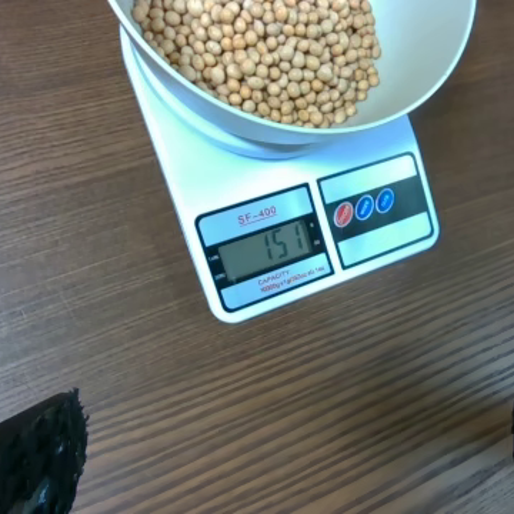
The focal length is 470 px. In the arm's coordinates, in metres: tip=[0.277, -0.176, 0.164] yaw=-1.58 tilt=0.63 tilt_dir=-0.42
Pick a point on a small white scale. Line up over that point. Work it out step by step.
Small white scale: pixel (304, 220)
Spot straight below the gripper: (223, 350)
Error right in the image: about 0.041 m
Error up in the image: about 0.073 m
Image right, in the arm's axes = (cos(yaw), sin(yaw)) = (cos(-1.58), sin(-1.58)) = (-0.009, -1.000)
Image up, in the arm's axes = (-sin(yaw), cos(yaw)) = (1.000, -0.009)
Move = error right * image right + error up * image up = 0.041 * (-0.009, -1.000) + 0.073 * (1.000, -0.009) = (0.073, -0.042) m
Target = tip + move = (0.277, -0.176) + (0.073, -0.042) = (0.350, -0.218) m
Distance to move = sqrt(0.073^2 + (-0.042)^2) = 0.084 m
Lined up already (within 0.02 m)? 0.084 >= 0.02, so no
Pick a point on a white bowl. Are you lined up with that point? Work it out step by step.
White bowl: pixel (421, 26)
Spot straight below the gripper: (223, 350)
Error right in the image: about 0.085 m
Error up in the image: about 0.166 m
Image right, in the arm's axes = (cos(yaw), sin(yaw)) = (cos(-1.58), sin(-1.58)) = (-0.009, -1.000)
Image up, in the arm's axes = (-sin(yaw), cos(yaw)) = (1.000, -0.009)
Move = error right * image right + error up * image up = 0.085 * (-0.009, -1.000) + 0.166 * (1.000, -0.009) = (0.165, -0.086) m
Target = tip + move = (0.277, -0.176) + (0.165, -0.086) = (0.442, -0.262) m
Distance to move = sqrt(0.165^2 + (-0.086)^2) = 0.186 m
Lined up (within 0.02 m)? 0.186 >= 0.02, so no
